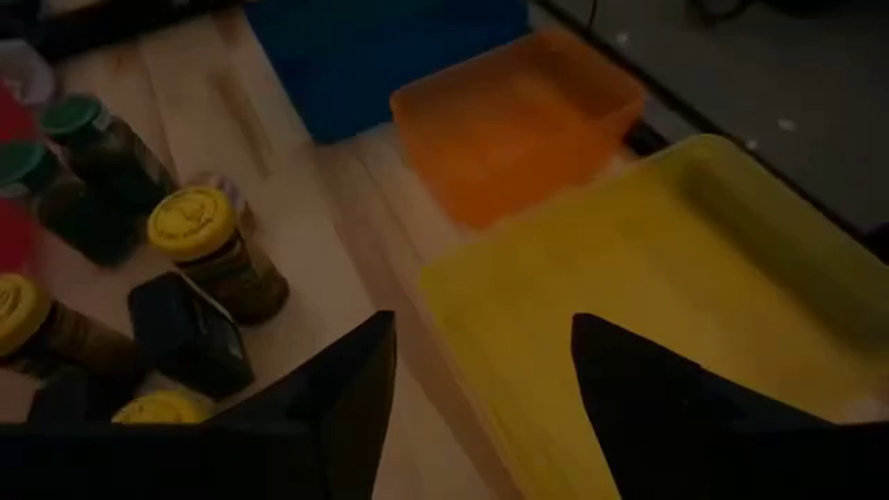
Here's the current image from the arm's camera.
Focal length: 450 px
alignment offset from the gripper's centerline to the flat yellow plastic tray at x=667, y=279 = 15.7 centimetres to the right and 8.4 centimetres down
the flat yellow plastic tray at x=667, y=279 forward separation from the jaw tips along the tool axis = 21.7 centimetres
